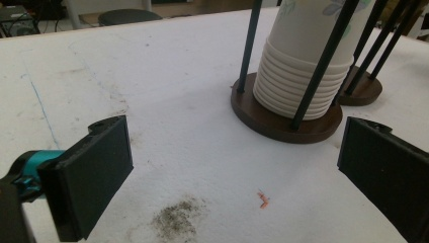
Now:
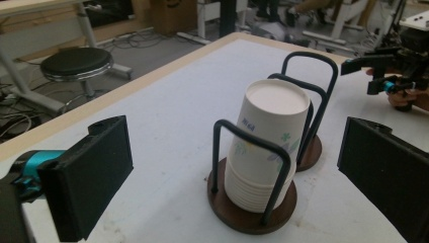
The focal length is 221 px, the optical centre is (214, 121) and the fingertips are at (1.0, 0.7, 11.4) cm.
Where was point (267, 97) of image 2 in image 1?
out of view
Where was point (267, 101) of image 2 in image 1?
out of view
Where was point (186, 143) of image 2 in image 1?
[218, 59]
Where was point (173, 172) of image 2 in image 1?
[197, 75]
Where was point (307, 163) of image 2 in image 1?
[359, 96]
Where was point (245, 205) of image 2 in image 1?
[273, 101]
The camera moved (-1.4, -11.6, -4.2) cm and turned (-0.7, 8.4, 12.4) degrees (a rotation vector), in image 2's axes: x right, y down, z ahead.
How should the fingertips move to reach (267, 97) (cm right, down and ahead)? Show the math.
Same point in image 1: out of view, so can't triangulate
Depth by eye ≈ 18.6 cm
Right of the camera = (x - centre x) * depth / focal length = (267 - 214) * 18.6 / 221 = 4.5 cm
Down from the camera = (y - centre y) * depth / focal length = (97 - 121) * 18.6 / 221 = -2.0 cm
From the fingertips = (right, down, depth) - fingertips = (4.5, -2.0, 18.6) - (1.0, 0.7, 11.4) = (3.5, -2.7, 7.2) cm
Between the fingers? no
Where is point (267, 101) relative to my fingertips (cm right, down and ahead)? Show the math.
Same point in image 1: out of view, so can't triangulate
Depth by eye ≈ 18.1 cm
Right of the camera = (x - centre x) * depth / focal length = (267 - 214) * 18.1 / 221 = 4.3 cm
Down from the camera = (y - centre y) * depth / focal length = (101 - 121) * 18.1 / 221 = -1.6 cm
From the fingertips = (right, down, depth) - fingertips = (4.3, -1.6, 18.1) - (1.0, 0.7, 11.4) = (3.3, -2.3, 6.7) cm
Between the fingers? no
